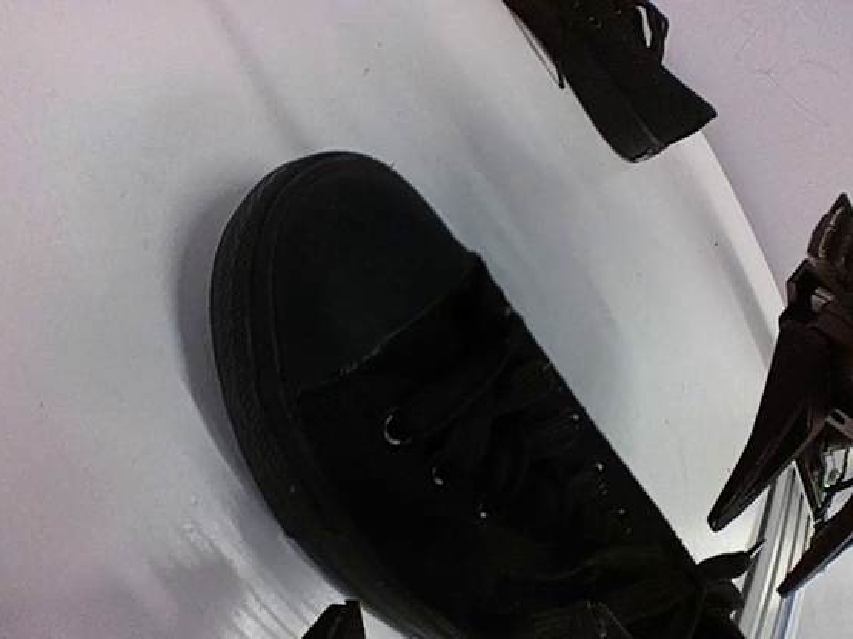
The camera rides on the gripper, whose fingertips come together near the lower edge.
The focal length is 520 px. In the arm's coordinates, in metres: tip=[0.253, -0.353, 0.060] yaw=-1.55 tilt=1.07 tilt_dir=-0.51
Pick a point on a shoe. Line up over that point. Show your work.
Shoe: at (418, 446)
Where the gripper would land: (373, 610)
Offset right in the image: about 0.000 m
Offset up in the image: about 0.040 m
Image right, in the arm's axes = (cos(yaw), sin(yaw)) = (cos(-1.55), sin(-1.55)) = (0.021, -1.000)
Image up, in the arm's axes = (-sin(yaw), cos(yaw)) = (1.000, 0.021)
Move = offset right * image right + offset up * image up = 0.000 * (0.021, -1.000) + 0.040 * (1.000, 0.021) = (0.040, 0.001) m
Target = tip + move = (0.253, -0.353) + (0.040, 0.001) = (0.293, -0.352) m
Length of the move = sqrt(0.040^2 + 0.001^2) = 0.040 m
Lined up before the move (within 0.02 m)? 0.040 >= 0.02, so no
